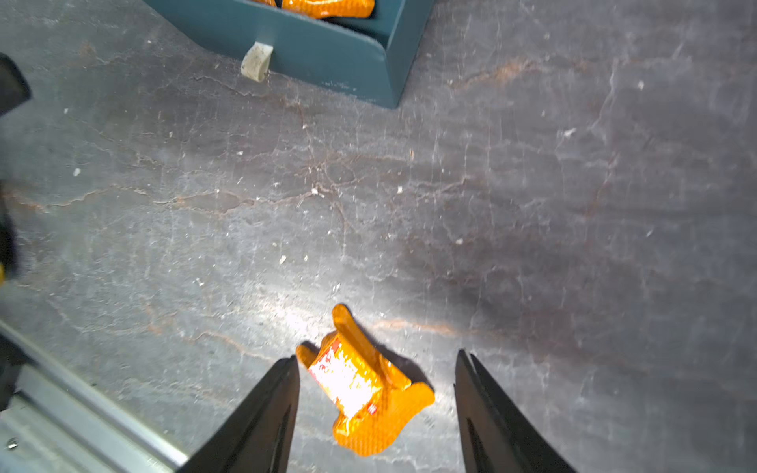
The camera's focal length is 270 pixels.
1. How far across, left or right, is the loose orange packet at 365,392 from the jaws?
Left by 0.6 centimetres
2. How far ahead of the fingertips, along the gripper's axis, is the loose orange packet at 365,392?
4.6 centimetres
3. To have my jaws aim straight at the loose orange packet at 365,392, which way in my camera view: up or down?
Down
